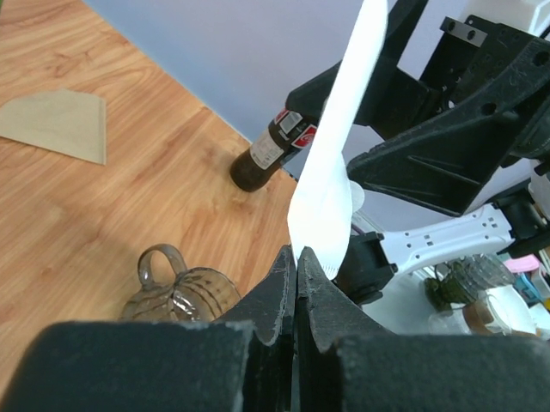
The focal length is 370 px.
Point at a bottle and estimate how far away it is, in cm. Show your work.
Pixel: (289, 135)
Edges: (259, 137), (285, 163)
Size in pixels = √((285 − 259)² + (163 − 137)²) = 37 px
Actual size ≈ 5.4 cm
Depth = focal length × actual size / size in pixels = 370 × 5.4 / 37 = 54.0 cm
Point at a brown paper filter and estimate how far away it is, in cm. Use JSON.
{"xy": [53, 120], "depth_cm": 43.9}
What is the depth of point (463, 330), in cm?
73.7
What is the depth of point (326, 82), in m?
0.26
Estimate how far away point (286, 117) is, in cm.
52.9
